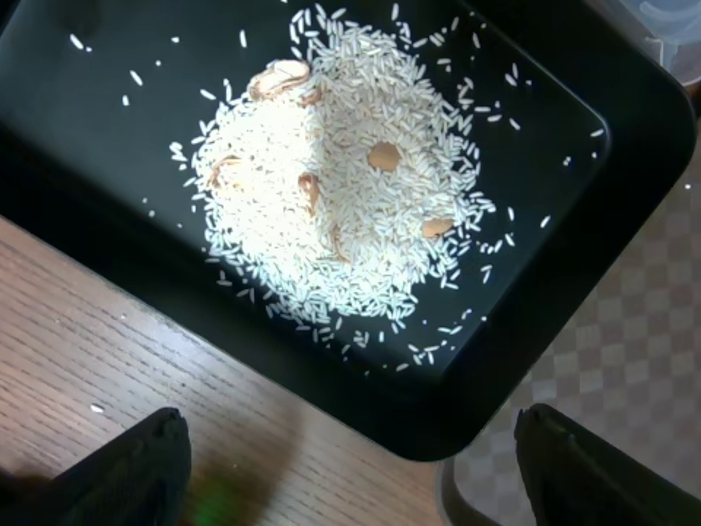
Along the camera's viewing axis, pixel 501,47 is 20.9 centimetres out.
The 3D distance between pixel 199,224 and pixel 688,62 comes to 23.1 centimetres.
Between pixel 501,47 and pixel 123,395, the distance is 24.2 centimetres.
Seen from the camera, pixel 688,62 lies at a depth of 21.0 centimetres.
